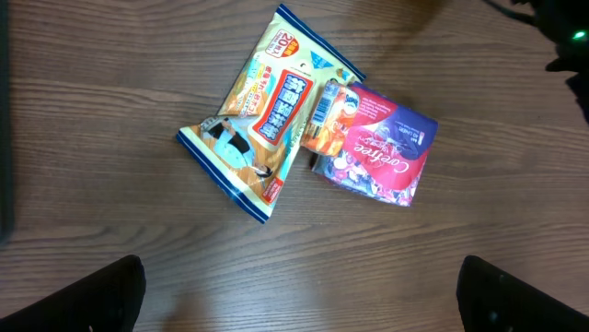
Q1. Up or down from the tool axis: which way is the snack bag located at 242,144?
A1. down

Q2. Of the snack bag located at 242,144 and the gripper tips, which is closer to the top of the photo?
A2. the snack bag located at 242,144

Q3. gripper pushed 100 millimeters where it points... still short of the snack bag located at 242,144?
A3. yep

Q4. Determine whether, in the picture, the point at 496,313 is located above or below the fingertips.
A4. below

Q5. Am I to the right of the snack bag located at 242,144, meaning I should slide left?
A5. yep

